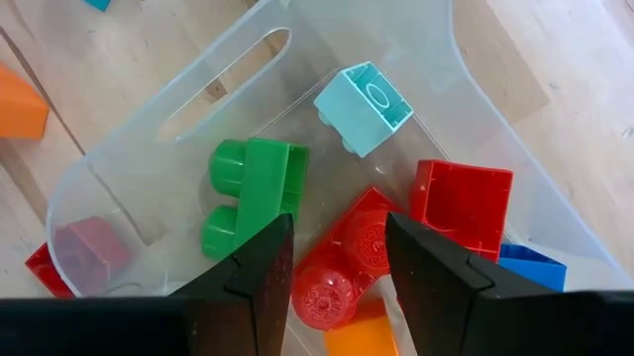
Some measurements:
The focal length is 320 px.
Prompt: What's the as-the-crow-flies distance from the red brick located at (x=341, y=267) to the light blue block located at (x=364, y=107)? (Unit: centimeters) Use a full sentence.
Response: A string stretched from the red brick located at (x=341, y=267) to the light blue block located at (x=364, y=107) would measure 6.6 cm.

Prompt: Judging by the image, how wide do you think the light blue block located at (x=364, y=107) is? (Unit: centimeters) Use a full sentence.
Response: A grasp on the light blue block located at (x=364, y=107) requires a jaw opening of about 3.1 cm.

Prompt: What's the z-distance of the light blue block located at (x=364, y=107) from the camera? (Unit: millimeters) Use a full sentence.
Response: In camera coordinates, the light blue block located at (x=364, y=107) has a depth of 128 mm.

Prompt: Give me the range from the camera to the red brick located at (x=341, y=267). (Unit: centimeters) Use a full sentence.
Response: In this image, the depth of the red brick located at (x=341, y=267) is roughly 13.3 cm.

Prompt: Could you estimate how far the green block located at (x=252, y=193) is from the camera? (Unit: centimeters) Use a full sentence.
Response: In camera coordinates, the green block located at (x=252, y=193) has a depth of 13.7 cm.

